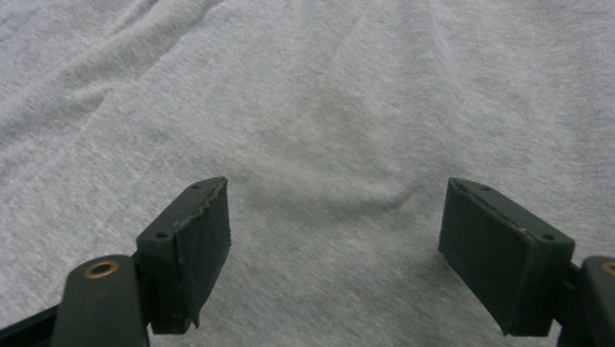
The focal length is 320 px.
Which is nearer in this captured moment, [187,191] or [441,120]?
[187,191]

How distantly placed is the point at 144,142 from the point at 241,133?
45 mm

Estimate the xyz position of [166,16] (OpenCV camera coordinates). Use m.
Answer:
(-0.083, -0.092, 0.186)

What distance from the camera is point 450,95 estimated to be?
0.151 meters

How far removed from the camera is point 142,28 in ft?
0.596

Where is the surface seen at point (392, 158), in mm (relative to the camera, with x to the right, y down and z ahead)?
(36, -6, 136)

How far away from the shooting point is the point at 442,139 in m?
0.140

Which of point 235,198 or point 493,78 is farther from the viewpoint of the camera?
point 493,78

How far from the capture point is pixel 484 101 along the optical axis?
0.489 feet

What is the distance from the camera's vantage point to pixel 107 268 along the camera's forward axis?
2.49 inches

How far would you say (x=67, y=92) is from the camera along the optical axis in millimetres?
160

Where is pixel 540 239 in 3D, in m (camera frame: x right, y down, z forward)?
(0.046, 0.013, 0.063)

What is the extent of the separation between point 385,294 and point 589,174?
0.098 m

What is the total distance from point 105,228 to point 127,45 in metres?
0.106

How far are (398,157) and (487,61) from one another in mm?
76

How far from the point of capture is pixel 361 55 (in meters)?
0.166

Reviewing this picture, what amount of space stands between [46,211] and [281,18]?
0.489 feet

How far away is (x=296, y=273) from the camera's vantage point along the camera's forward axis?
11.5 centimetres

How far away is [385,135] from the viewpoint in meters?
0.142

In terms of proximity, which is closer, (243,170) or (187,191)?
(187,191)

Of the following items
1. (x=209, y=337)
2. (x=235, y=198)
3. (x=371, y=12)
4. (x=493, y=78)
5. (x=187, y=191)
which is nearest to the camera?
(x=187, y=191)

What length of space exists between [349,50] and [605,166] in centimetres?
12.2

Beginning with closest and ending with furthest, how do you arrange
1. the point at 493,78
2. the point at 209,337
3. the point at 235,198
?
the point at 209,337 < the point at 235,198 < the point at 493,78
